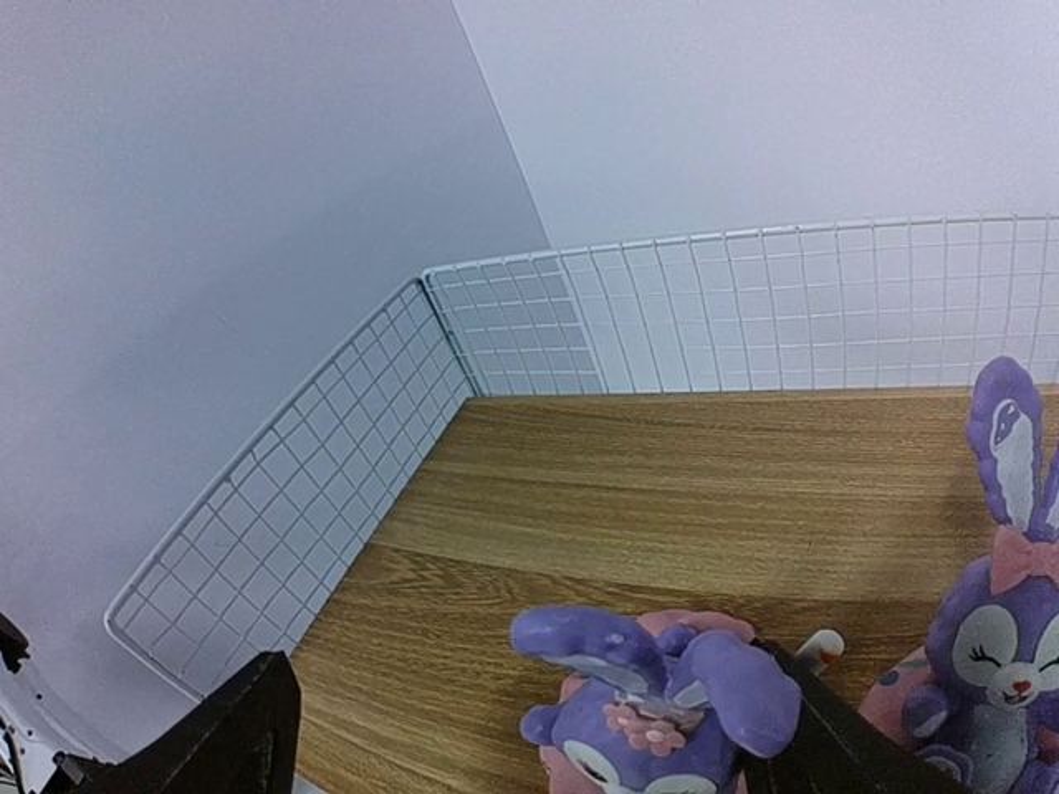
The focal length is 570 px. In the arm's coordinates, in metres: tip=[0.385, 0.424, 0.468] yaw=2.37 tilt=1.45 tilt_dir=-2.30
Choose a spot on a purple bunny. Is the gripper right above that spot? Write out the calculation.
Purple bunny: at (664, 715)
Spot straight below the gripper: (590, 772)
Gap right in the image: about 0.025 m
Gap up in the image: about -0.008 m (as if seen from straight overhead; perspective puts the point's pixel above the landing spot)
Image right, in the arm's axes = (cos(yaw), sin(yaw)) = (cos(2.37), sin(2.37)) = (-0.717, 0.697)
Image up, in the arm's axes = (-sin(yaw), cos(yaw)) = (-0.697, -0.717)
Move = gap right * image right + gap up * image up = 0.025 * (-0.717, 0.697) + (-0.008) * (-0.697, -0.717) = (-0.012, 0.023) m
Goal = tip + move = (0.385, 0.424) + (-0.012, 0.023) = (0.373, 0.447) m
Length of the move = sqrt((-0.012)^2 + 0.023^2) = 0.026 m
Lined up (within 0.02 m)? 0.026 >= 0.02, so no
